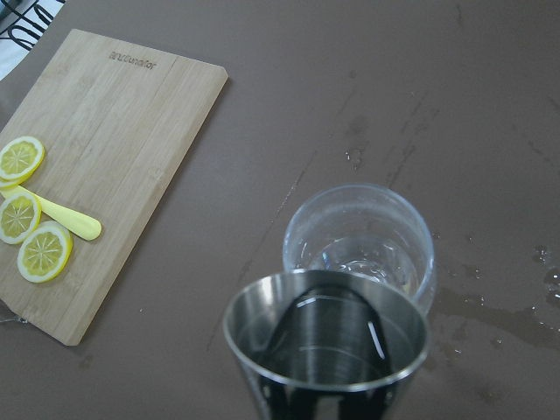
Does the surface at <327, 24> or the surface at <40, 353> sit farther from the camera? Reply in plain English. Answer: The surface at <327, 24>, it's more distant.
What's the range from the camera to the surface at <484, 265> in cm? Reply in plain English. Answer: Depth: 34.1 cm.
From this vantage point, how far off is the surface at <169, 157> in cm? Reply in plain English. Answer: 42.8 cm or so.
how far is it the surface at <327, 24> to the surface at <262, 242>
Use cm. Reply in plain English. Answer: Straight line: 26.5 cm.
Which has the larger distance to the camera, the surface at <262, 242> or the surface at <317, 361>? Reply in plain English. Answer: The more distant is the surface at <262, 242>.
